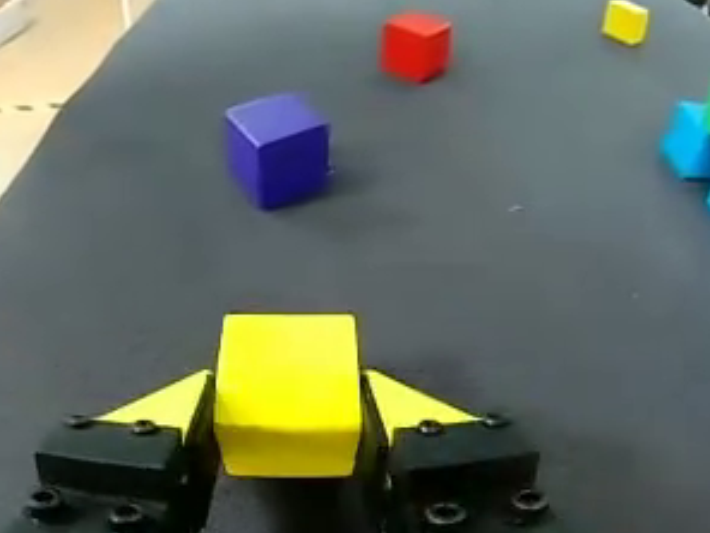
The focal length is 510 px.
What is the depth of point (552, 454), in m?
0.11
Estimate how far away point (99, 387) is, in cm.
13.1
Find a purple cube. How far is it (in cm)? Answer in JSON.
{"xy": [277, 138], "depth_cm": 17.8}
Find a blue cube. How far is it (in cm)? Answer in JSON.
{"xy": [692, 150], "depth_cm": 20.1}
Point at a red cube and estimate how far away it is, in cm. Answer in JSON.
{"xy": [416, 42], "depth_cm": 26.9}
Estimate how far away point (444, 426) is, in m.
0.07
